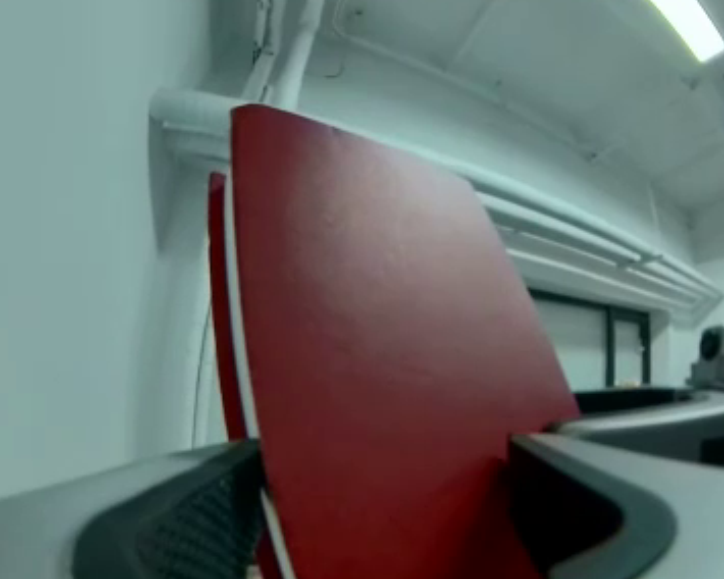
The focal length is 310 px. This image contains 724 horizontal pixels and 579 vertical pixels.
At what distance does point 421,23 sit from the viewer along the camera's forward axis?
1.627 m

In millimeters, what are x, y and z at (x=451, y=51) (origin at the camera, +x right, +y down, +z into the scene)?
(610, -1680, 1806)

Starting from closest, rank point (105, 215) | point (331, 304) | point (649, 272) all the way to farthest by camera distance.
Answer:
point (331, 304)
point (105, 215)
point (649, 272)

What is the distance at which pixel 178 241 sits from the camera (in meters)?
1.410

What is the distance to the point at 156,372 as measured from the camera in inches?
50.79

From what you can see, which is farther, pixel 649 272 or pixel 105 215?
pixel 649 272

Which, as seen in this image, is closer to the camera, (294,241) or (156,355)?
(294,241)

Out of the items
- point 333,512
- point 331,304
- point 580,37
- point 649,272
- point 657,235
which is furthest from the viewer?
point 657,235

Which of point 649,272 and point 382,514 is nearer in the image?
point 382,514

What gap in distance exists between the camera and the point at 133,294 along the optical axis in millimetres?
1159

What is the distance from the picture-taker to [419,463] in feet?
0.247

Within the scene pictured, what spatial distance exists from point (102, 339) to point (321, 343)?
1270mm

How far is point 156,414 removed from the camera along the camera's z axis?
4.145 feet

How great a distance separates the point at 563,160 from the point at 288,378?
2.802 meters

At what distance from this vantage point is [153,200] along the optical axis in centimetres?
121.0

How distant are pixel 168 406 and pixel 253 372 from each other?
160.2 cm

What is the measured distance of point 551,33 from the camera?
1468 millimetres

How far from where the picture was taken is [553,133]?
6.898ft

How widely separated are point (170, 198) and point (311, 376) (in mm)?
1686

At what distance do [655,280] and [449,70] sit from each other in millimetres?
2680

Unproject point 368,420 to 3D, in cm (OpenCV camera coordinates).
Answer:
(0.1, 3.5, 7.7)

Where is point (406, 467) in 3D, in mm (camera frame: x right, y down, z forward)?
(11, 47, 73)

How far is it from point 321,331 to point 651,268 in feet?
10.225
